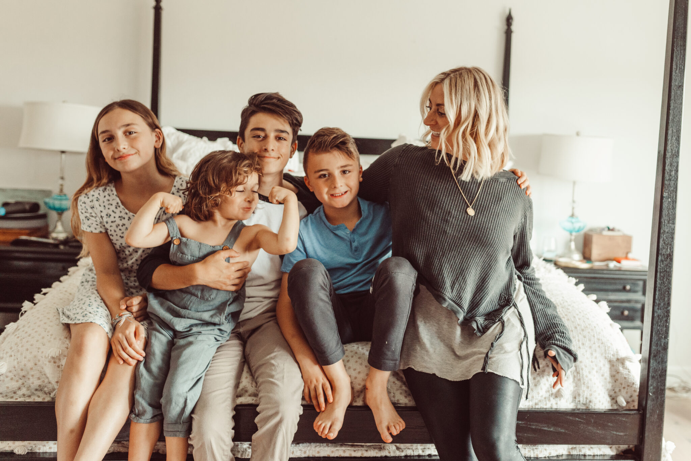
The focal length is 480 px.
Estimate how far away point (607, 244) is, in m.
2.527
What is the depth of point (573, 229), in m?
2.551
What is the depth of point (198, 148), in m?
2.205
